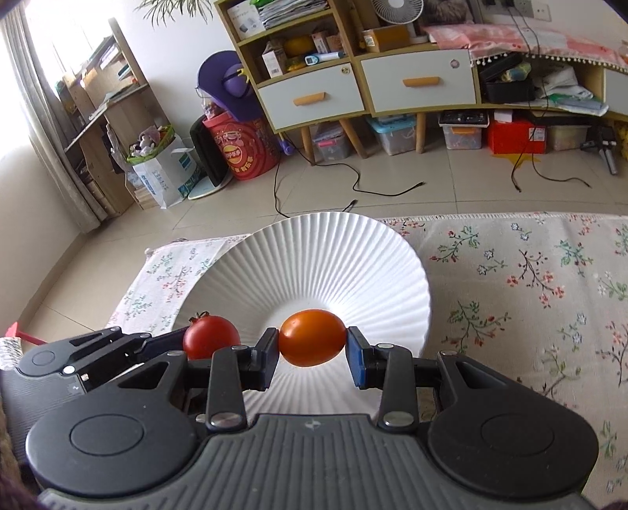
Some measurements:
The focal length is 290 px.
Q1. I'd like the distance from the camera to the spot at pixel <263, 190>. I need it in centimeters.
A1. Estimated at 115.2 centimeters.

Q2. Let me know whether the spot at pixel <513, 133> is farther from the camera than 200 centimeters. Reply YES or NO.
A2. NO.

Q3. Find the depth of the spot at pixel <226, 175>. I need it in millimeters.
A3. Its depth is about 1332 millimeters.

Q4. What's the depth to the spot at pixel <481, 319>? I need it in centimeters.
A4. It's about 18.5 centimeters away.

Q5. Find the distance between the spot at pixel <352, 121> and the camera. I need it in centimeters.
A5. Around 98.1 centimeters.

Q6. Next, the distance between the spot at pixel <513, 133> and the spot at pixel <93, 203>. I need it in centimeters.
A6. roughly 242.8 centimeters

